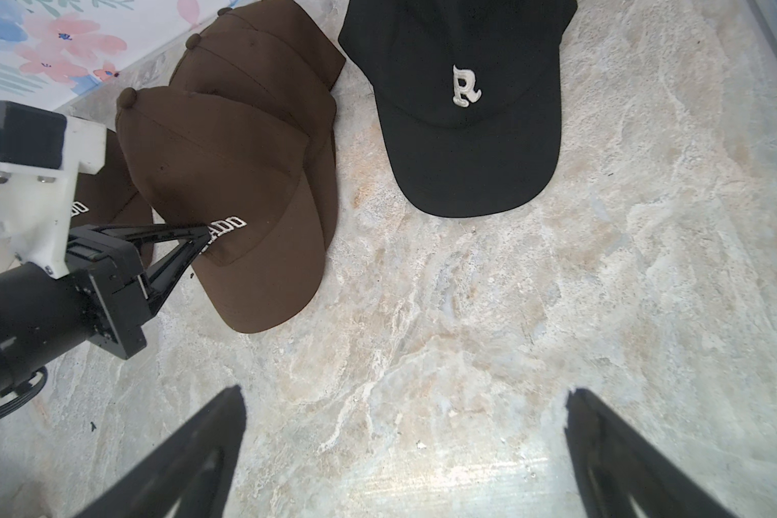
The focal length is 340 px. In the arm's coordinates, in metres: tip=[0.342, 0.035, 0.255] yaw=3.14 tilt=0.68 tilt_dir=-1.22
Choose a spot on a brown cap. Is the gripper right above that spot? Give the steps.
Brown cap: at (213, 156)
Where the gripper would land: (481, 315)
Gap right in the picture ≈ -0.207 m
Gap up in the picture ≈ 0.124 m
Picture right, in the arm's axes = (cos(yaw), sin(yaw)) = (cos(3.14), sin(3.14)) = (-1.000, 0.002)
Picture up, in the arm's axes = (-sin(yaw), cos(yaw)) = (-0.002, -1.000)
Move = gap right × picture right + gap up × picture up = -0.207 × (-1.000, 0.002) + 0.124 × (-0.002, -1.000) = (0.207, -0.124) m
Target = tip + move = (0.342, 0.035) + (0.207, -0.124) = (0.549, -0.089) m
Length of the move = √(0.207² + (-0.124)²) = 0.241 m
Lined up (within 0.02 m)? 0.241 ≥ 0.02, so no
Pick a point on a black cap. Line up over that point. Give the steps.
Black cap: at (461, 6)
Where the gripper would land: (481, 315)
Gap right in the picture ≈ 0.001 m
Gap up in the picture ≈ 0.210 m
Picture right, in the arm's axes = (cos(yaw), sin(yaw)) = (cos(3.14), sin(3.14)) = (-1.000, 0.002)
Picture up, in the arm's axes = (-sin(yaw), cos(yaw)) = (-0.002, -1.000)
Move = gap right × picture right + gap up × picture up = 0.001 × (-1.000, 0.002) + 0.210 × (-0.002, -1.000) = (-0.001, -0.210) m
Target = tip + move = (0.342, 0.035) + (-0.001, -0.210) = (0.341, -0.175) m
Length of the move = √((-0.001)² + (-0.210)²) = 0.210 m
Lined up before the move (within 0.02 m)? 0.210 ≥ 0.02, so no
